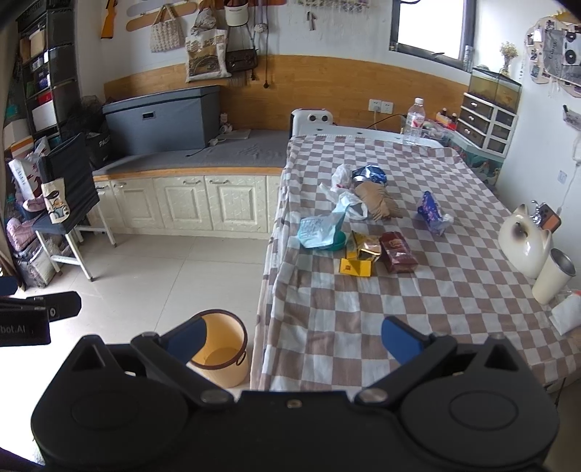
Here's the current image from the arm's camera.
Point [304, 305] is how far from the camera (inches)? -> About 15.1 in.
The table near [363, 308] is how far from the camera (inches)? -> About 15.0 in.
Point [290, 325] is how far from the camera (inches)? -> About 13.8 in.
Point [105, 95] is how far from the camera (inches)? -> About 56.5 in.
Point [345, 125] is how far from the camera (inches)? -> About 64.9 in.
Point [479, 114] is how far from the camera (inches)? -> About 43.3 in.
